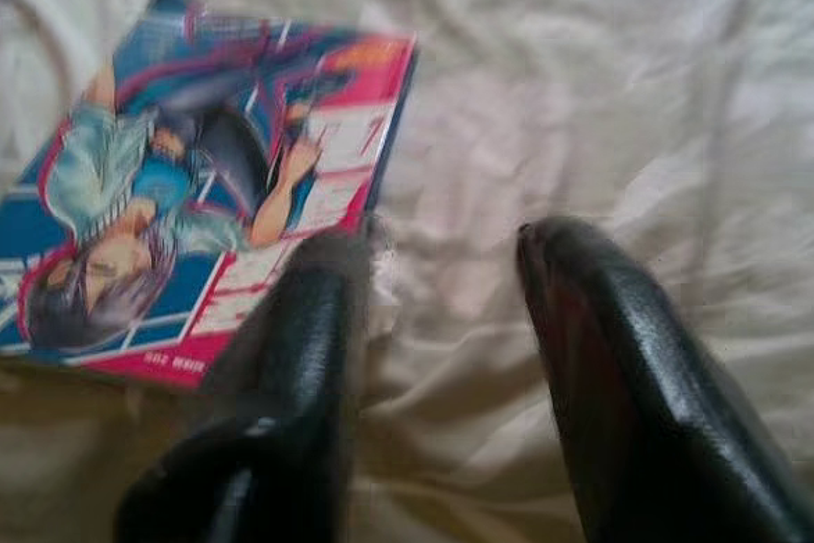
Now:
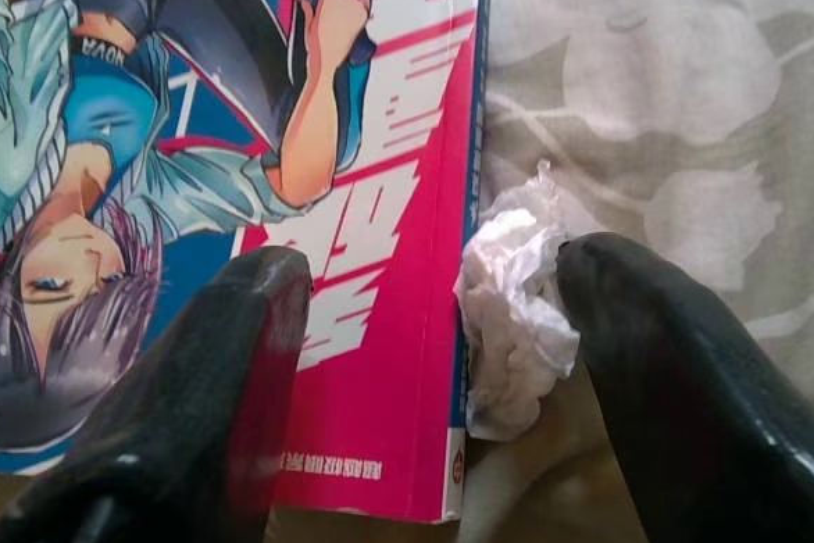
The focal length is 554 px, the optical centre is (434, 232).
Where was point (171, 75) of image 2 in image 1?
[201, 171]
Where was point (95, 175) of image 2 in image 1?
[144, 214]
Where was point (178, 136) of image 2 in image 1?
[198, 202]
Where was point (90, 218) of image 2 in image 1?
[137, 236]
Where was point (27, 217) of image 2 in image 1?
[98, 230]
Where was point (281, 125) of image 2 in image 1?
[258, 205]
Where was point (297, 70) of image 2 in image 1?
[273, 179]
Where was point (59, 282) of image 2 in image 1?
[110, 266]
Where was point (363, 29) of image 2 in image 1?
[313, 165]
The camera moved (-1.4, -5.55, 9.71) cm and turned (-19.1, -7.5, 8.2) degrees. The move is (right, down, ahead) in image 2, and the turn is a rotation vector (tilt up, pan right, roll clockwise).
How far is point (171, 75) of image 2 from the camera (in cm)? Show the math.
In image 1: (201, 171)
Lens distortion: small
Without the rotation = (201, 171) rotated by (19.1, 7.5, -8.2) degrees = (247, 10)
Shift in x = 247 - 171 = 76 px
Pixels from centre = 247 - 434 = -187 px
Depth = (focal length · move right - pixels from centre · move ahead) / shift = (554 · (-1.4) - (-187) · 9.71) / 76 = (-775.6 - (-1815.77)) / 76 = 1040.17 / 76 = 13.7 cm
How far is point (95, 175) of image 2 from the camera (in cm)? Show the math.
In image 1: (144, 214)
Lens distortion: small
Without the rotation = (144, 214) rotated by (19.1, 7.5, -8.2) degrees = (205, 65)
Shift in x = 205 - 95 = 110 px
Pixels from centre = 205 - 434 = -229 px
Depth = (focal length · move right - pixels from centre · move ahead) / shift = (554 · (-1.4) - (-229) · 9.71) / 110 = (-775.6 - (-2223.59)) / 110 = 1447.99 / 110 = 13.2 cm
